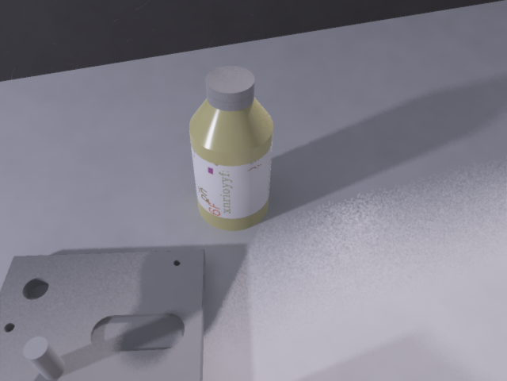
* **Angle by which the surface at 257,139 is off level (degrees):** 56
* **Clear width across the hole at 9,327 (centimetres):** 0.6
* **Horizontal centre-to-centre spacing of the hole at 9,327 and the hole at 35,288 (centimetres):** 2.7
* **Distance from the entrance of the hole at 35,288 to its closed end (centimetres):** 0.9
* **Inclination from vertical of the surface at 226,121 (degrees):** 34
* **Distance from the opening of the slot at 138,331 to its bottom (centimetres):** 0.3
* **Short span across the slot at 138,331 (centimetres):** 2.3
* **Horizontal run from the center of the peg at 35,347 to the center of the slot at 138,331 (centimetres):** 4.8
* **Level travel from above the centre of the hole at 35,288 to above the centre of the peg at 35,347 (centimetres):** 5.8
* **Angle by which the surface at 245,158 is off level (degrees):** 90
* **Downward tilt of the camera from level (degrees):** 47
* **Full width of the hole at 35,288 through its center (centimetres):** 1.6
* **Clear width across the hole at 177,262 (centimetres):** 0.5
